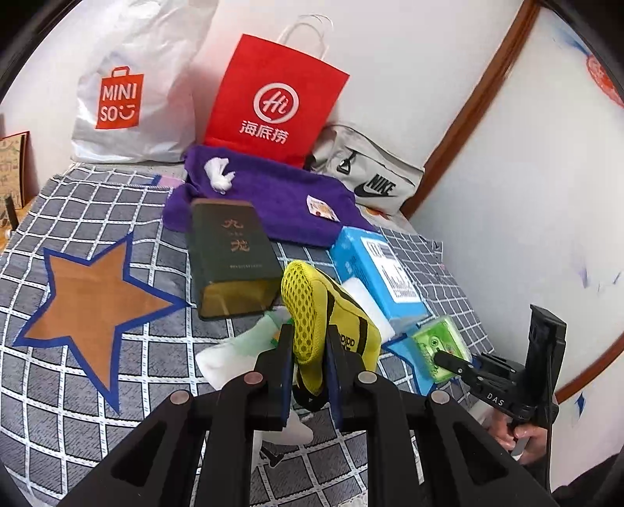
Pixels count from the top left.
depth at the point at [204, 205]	9.4 inches.
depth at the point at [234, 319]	9.3 inches.
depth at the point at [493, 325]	21.9 inches.
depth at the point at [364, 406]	2.6 inches.
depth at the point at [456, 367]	8.8 inches.
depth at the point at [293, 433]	6.1 inches.
